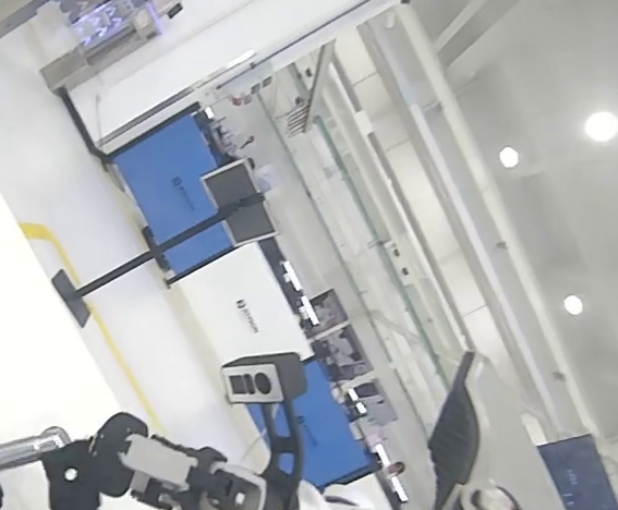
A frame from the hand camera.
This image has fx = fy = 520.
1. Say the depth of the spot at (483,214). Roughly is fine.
506 cm.
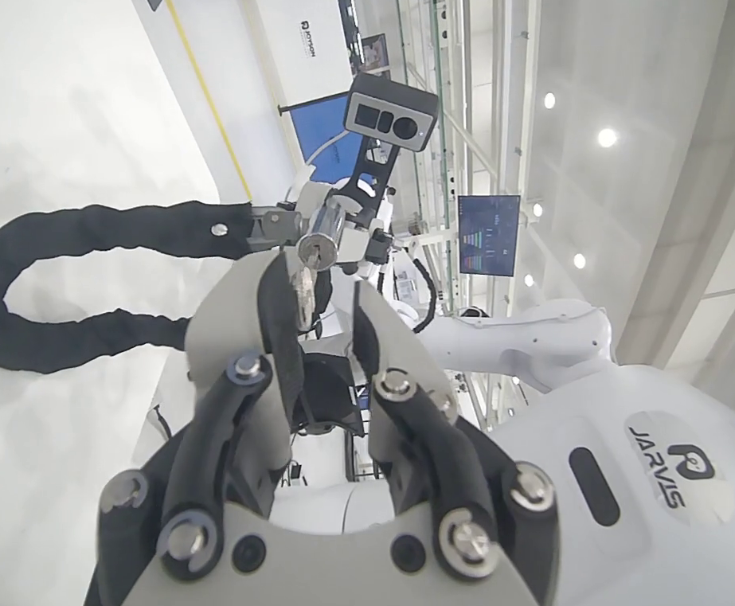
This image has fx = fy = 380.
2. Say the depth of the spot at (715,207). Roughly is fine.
302 cm.
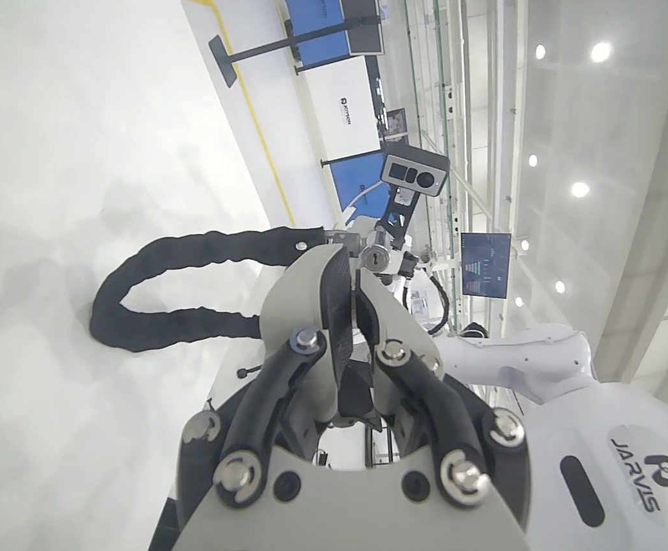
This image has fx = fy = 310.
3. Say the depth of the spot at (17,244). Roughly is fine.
21 cm.
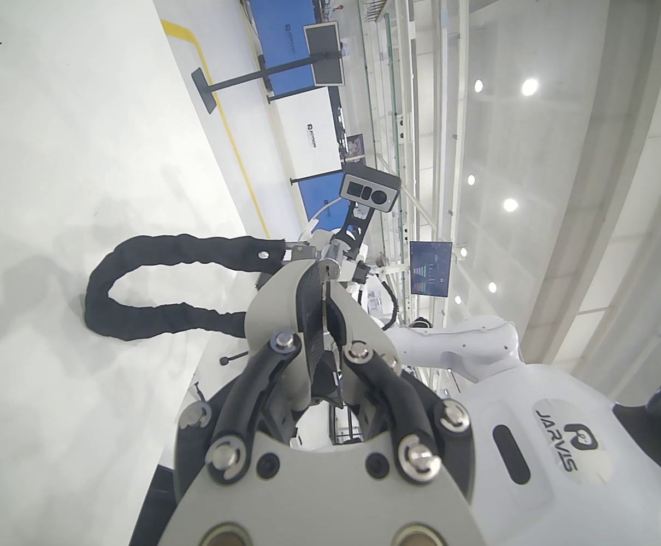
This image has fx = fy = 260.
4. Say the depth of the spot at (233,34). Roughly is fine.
296 cm.
